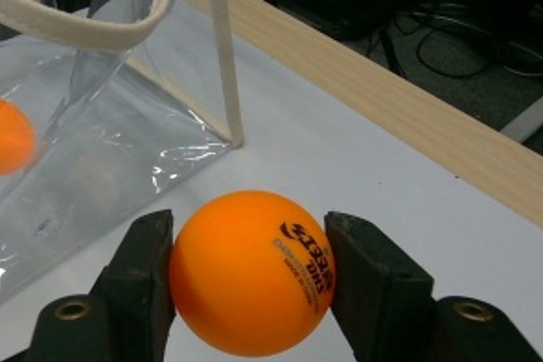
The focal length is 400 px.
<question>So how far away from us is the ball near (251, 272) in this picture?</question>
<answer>Roughly 0.069 m from the viewpoint.</answer>
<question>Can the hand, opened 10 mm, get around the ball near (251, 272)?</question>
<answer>no</answer>
